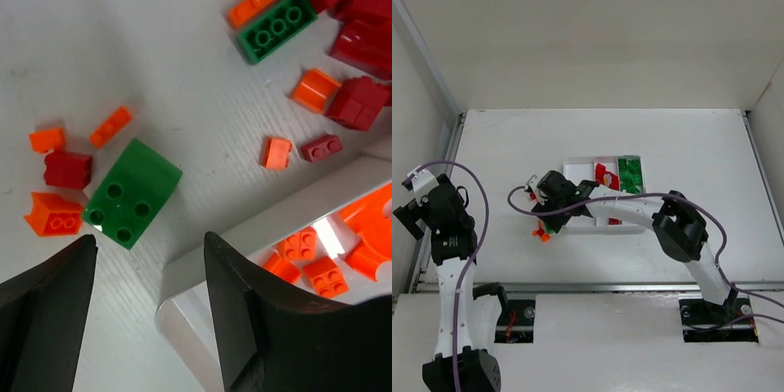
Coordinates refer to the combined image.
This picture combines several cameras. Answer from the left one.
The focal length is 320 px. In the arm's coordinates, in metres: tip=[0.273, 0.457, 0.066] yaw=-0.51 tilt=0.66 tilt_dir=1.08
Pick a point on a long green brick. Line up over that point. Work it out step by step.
Long green brick: pixel (276, 28)
Where the gripper would land: (152, 220)
Error right in the picture ~ 0.060 m
Error up in the picture ~ 0.094 m
Picture right, in the arm's axes = (cos(yaw), sin(yaw)) = (cos(-0.51), sin(-0.51)) = (0.873, -0.488)
Picture up, in the arm's axes = (-sin(yaw), cos(yaw)) = (0.488, 0.873)
Move = error right * picture right + error up * picture up = 0.060 * (0.873, -0.488) + 0.094 * (0.488, 0.873) = (0.098, 0.053) m
New position = tip + move = (0.273, 0.457) + (0.098, 0.053) = (0.371, 0.510) m
Length of the move = sqrt(0.098**2 + 0.053**2) = 0.111 m
Already lined up (within 0.02 m)? 0.111 >= 0.02, so no
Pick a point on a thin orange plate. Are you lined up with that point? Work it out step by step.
Thin orange plate: pixel (110, 126)
Where the gripper would land: (152, 220)
Error right in the picture ~ -0.019 m
Error up in the picture ~ 0.051 m
Picture right, in the arm's axes = (cos(yaw), sin(yaw)) = (cos(-0.51), sin(-0.51)) = (0.873, -0.488)
Picture up, in the arm's axes = (-sin(yaw), cos(yaw)) = (0.488, 0.873)
Move = error right * picture right + error up * picture up = -0.019 * (0.873, -0.488) + 0.051 * (0.488, 0.873) = (0.008, 0.054) m
New position = tip + move = (0.273, 0.457) + (0.008, 0.054) = (0.281, 0.511) m
Length of the move = sqrt(0.008**2 + 0.054**2) = 0.055 m
Lined up (within 0.02 m)? 0.055 >= 0.02, so no
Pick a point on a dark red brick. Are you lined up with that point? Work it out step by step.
Dark red brick: pixel (68, 169)
Where the gripper would land: (152, 220)
Error right in the picture ~ -0.041 m
Error up in the picture ~ 0.031 m
Picture right, in the arm's axes = (cos(yaw), sin(yaw)) = (cos(-0.51), sin(-0.51)) = (0.873, -0.488)
Picture up, in the arm's axes = (-sin(yaw), cos(yaw)) = (0.488, 0.873)
Move = error right * picture right + error up * picture up = -0.041 * (0.873, -0.488) + 0.031 * (0.488, 0.873) = (-0.021, 0.047) m
New position = tip + move = (0.273, 0.457) + (-0.021, 0.047) = (0.252, 0.504) m
Length of the move = sqrt((-0.021)**2 + 0.047**2) = 0.051 m
Lined up (within 0.02 m)? 0.051 >= 0.02, so no
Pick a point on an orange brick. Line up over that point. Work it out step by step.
Orange brick: pixel (54, 214)
Where the gripper would land: (152, 220)
Error right in the picture ~ -0.049 m
Error up in the picture ~ 0.008 m
Picture right, in the arm's axes = (cos(yaw), sin(yaw)) = (cos(-0.51), sin(-0.51)) = (0.873, -0.488)
Picture up, in the arm's axes = (-sin(yaw), cos(yaw)) = (0.488, 0.873)
Move = error right * picture right + error up * picture up = -0.049 * (0.873, -0.488) + 0.008 * (0.488, 0.873) = (-0.039, 0.031) m
New position = tip + move = (0.273, 0.457) + (-0.039, 0.031) = (0.234, 0.488) m
Length of the move = sqrt((-0.039)**2 + 0.031**2) = 0.050 m
Already lined up (within 0.02 m)? 0.050 >= 0.02, so no
